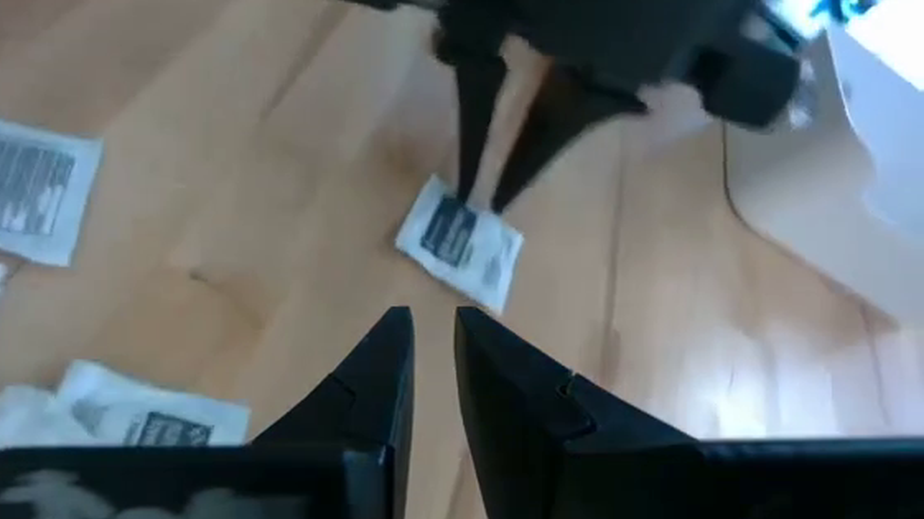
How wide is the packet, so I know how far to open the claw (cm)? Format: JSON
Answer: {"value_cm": 5.6}
